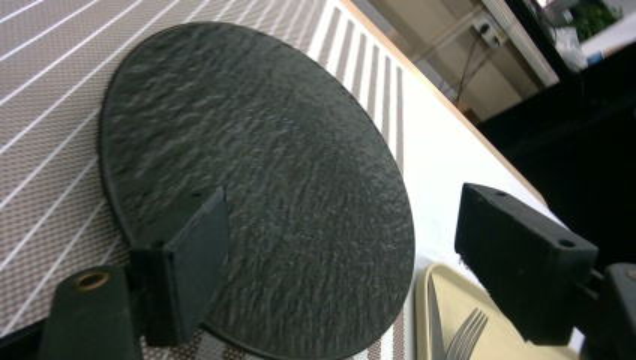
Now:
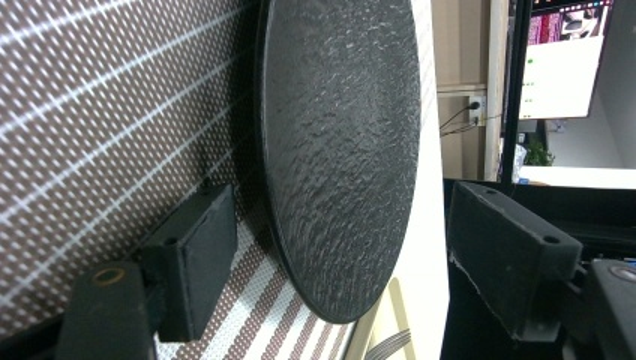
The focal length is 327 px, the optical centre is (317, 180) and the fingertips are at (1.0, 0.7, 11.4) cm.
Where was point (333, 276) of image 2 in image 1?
[326, 316]
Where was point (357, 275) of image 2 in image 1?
[364, 297]
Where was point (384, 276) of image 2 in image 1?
[404, 279]
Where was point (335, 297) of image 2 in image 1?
[333, 335]
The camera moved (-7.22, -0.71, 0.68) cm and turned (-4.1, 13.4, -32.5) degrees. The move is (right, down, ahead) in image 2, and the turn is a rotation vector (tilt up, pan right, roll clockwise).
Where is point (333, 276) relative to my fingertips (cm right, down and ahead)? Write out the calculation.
In image 1: (326, 316)
Lens distortion: small
Corrected for the turn = (326, 316) rotated by (4.1, -13.4, 32.5) degrees = (183, 258)
Parallax in x = 183 - 333 = -150 px
Pixels from centre = 183 - 317 = -134 px
Depth = (focal length * move right - pixels from centre * move ahead) / parallax = (327 * (-7.22) - (-134) * 0.68) / (-150) = (-2360.94 - (-91.12)) / (-150) = -2269.82 / (-150) = 15.1 cm
Right of the camera = (x - centre x) * depth / focal length = (333 - 317) * 15.1 / 327 = 0.7 cm
Down from the camera = (y - centre y) * depth / focal length = (276 - 180) * 15.1 / 327 = 4.4 cm
From the fingertips = (right, down, depth) - fingertips = (0.7, 4.4, 15.1) - (1.0, 0.7, 11.4) = (-0.3, 3.7, 3.7) cm
Would closing now pinch that exact spot? no
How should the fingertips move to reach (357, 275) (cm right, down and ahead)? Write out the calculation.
In image 1: (364, 297)
Lens distortion: small
Corrected for the turn = (364, 297) rotated by (4.1, -13.4, 32.5) degrees = (228, 260)
Parallax in x = 228 - 357 = -129 px
Pixels from centre = 228 - 317 = -89 px
Depth = (focal length * move right - pixels from centre * move ahead) / parallax = (327 * (-7.22) - (-89) * 0.68) / (-129) = (-2360.94 - (-60.52)) / (-129) = -2300.42 / (-129) = 17.8 cm
Right of the camera = (x - centre x) * depth / focal length = (357 - 317) * 17.8 / 327 = 2.2 cm
Down from the camera = (y - centre y) * depth / focal length = (275 - 180) * 17.8 / 327 = 5.2 cm
From the fingertips = (right, down, depth) - fingertips = (2.2, 5.2, 17.8) - (1.0, 0.7, 11.4) = (1.2, 4.5, 6.4) cm
Would closing now pinch that exact spot? no
